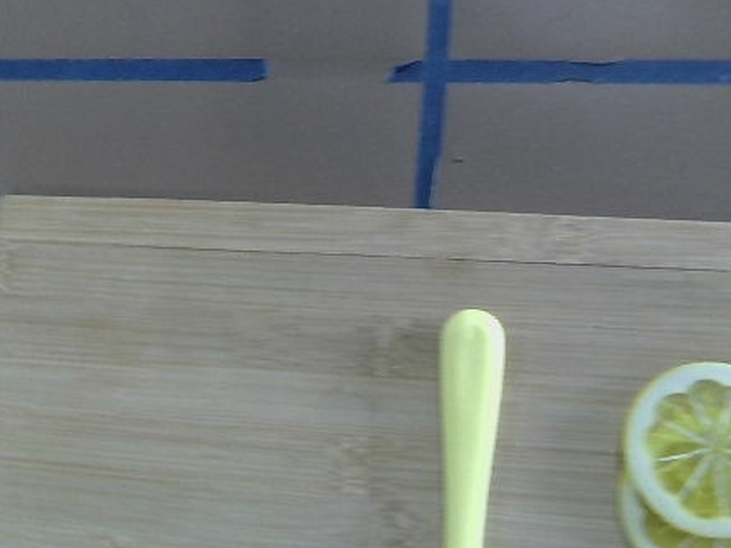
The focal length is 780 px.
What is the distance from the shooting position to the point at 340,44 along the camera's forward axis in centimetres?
32.8

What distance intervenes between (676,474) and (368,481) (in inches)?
4.29

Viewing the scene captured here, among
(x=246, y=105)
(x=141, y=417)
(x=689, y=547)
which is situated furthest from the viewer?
(x=246, y=105)

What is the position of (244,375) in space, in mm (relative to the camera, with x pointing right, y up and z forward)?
(-47, -40, 303)

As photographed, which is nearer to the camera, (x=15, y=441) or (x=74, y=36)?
(x=15, y=441)

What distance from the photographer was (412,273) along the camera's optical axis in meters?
0.299

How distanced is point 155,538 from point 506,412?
14.3cm

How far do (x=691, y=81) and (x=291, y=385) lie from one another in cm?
19.8

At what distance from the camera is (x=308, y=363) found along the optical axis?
0.985 feet

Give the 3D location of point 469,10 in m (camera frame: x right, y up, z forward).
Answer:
(0.043, 0.110, 0.322)

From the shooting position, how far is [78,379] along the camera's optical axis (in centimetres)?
31.4

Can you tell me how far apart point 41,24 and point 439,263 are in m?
0.211

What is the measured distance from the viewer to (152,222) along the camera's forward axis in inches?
12.49

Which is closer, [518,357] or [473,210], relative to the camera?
[518,357]

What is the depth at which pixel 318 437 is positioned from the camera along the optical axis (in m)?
0.296

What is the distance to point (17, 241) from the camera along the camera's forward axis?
0.326 meters

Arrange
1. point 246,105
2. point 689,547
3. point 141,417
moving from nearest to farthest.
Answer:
point 689,547, point 141,417, point 246,105

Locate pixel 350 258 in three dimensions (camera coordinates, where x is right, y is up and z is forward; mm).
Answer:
(-6, 6, 303)

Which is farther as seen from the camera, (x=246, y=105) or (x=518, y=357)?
(x=246, y=105)

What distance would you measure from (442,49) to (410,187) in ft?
0.196

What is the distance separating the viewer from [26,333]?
32.0cm

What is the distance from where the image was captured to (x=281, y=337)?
303 millimetres

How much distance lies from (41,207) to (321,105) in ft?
0.411
